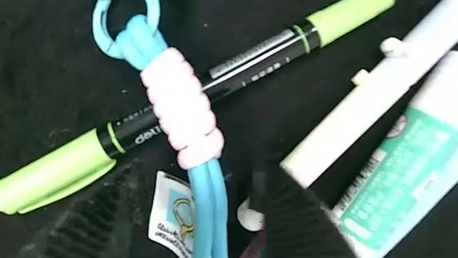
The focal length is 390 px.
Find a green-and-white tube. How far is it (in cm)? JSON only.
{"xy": [406, 178], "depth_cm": 13.0}
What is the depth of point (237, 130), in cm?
13.5
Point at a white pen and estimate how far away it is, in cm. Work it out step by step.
Location: (355, 113)
Opposite edges: (366, 71), (395, 101)
Size in pixels = sqrt((395 - 366)**2 + (101 - 71)**2) = 42 px
Real size ~ 1.3 cm
Depth = focal length * real size / size in pixels = 390 * 1.3 / 42 = 12.1 cm
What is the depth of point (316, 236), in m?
0.09
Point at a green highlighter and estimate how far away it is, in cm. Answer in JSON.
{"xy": [54, 174], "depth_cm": 12.4}
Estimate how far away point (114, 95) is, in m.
0.13
